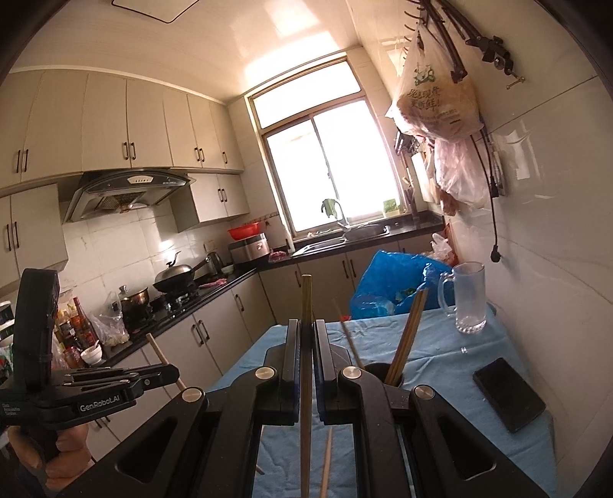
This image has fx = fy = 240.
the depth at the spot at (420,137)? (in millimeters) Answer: ~736 millimeters.
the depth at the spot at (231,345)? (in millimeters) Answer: ~1427 millimeters.
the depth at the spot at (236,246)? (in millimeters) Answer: ~1839 millimeters.
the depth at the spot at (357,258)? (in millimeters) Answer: ~1568 millimeters.
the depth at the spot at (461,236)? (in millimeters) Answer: ~956 millimeters.
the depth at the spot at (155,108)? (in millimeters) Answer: ~1214 millimeters.
